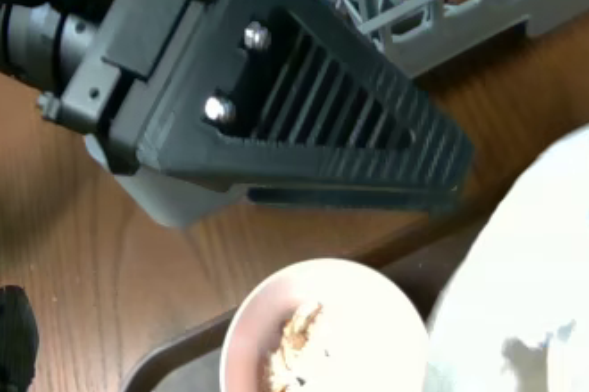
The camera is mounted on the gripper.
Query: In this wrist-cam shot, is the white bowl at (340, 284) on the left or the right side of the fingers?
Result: Right.
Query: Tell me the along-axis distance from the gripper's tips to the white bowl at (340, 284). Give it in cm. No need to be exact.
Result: 21 cm.
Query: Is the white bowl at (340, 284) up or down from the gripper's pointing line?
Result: Down.
